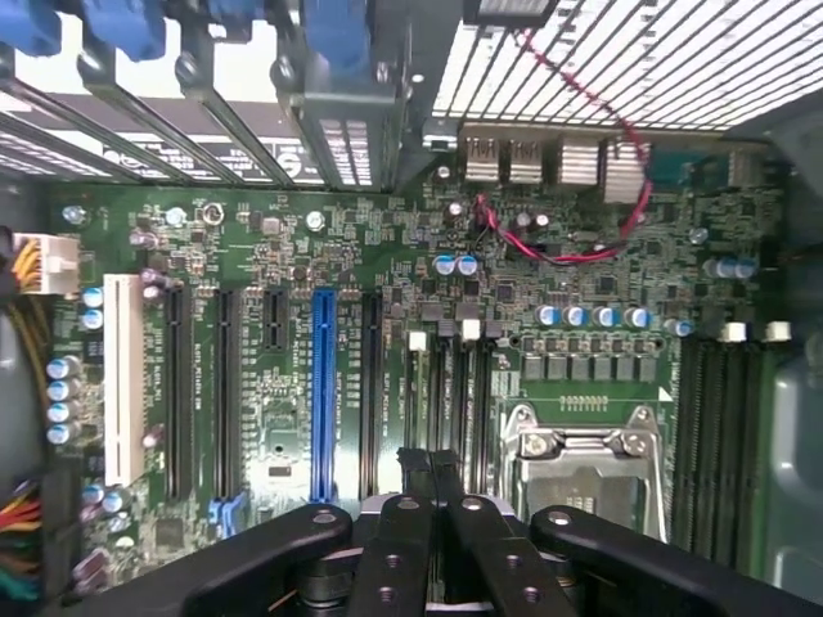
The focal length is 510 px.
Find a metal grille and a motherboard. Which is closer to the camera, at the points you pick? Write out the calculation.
Metal grille: at (696, 64), depth: about 13.1 cm
Motherboard: at (259, 343), depth: about 21.7 cm
Depths: 13.1 < 21.7
Answer: metal grille
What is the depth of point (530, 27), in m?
0.09
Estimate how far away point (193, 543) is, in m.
0.22
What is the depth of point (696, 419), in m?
0.23
